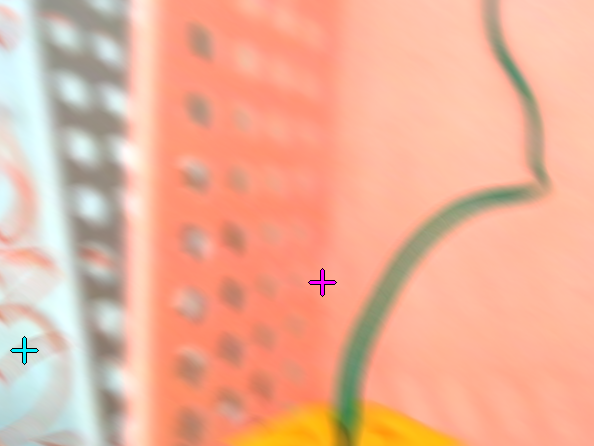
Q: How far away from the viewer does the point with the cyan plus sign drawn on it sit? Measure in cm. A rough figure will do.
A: 25
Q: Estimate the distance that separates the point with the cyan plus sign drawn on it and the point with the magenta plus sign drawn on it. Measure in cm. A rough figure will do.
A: 16
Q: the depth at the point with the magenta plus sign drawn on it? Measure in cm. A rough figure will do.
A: 18
